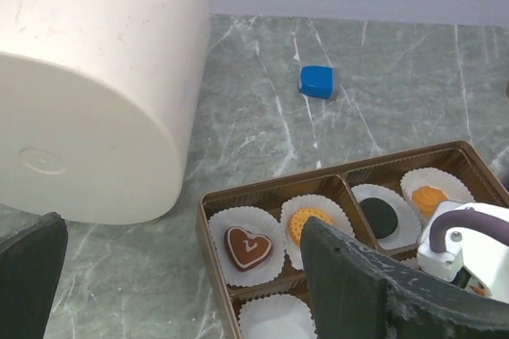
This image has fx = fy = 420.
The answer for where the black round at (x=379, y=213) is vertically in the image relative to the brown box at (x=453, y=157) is down.
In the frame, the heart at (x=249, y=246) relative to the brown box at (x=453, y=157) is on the left.
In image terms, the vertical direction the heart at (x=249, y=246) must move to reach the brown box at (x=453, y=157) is up.
